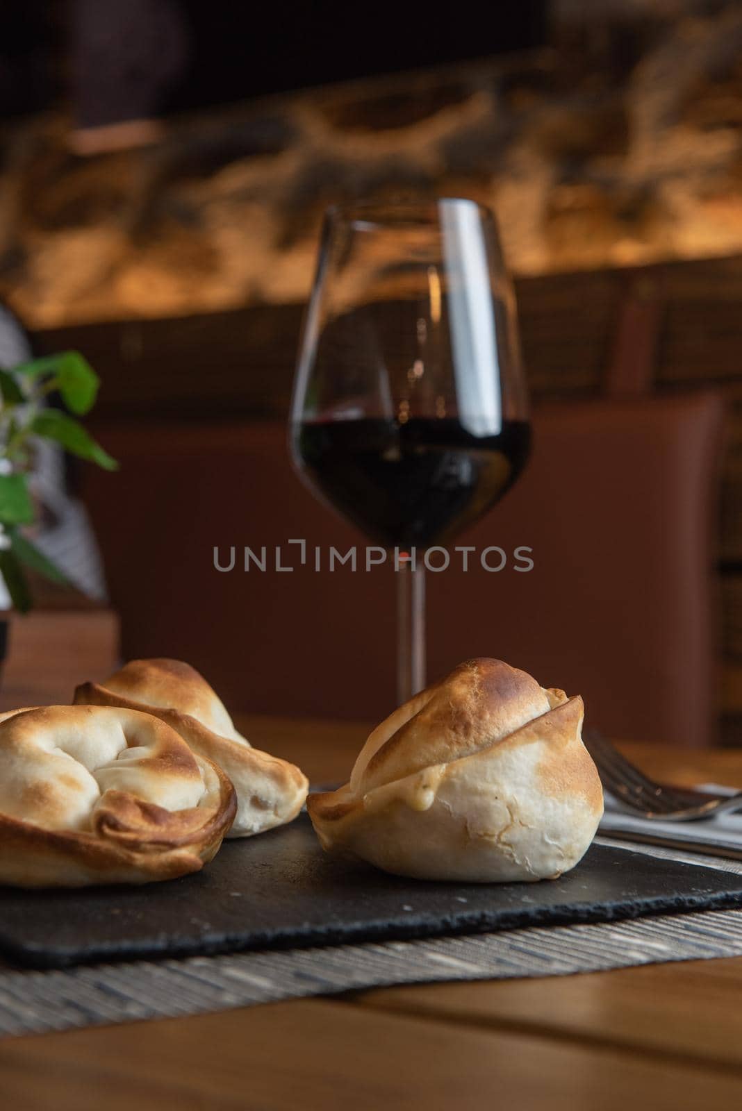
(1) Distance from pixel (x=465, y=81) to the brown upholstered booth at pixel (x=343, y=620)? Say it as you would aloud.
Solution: Forty-eight centimetres.
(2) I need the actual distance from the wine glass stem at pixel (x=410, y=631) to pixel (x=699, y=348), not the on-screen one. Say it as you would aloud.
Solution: Sixty-nine centimetres.
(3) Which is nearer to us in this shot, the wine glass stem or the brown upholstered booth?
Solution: The wine glass stem.
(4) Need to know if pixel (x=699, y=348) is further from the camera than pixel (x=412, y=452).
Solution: Yes.
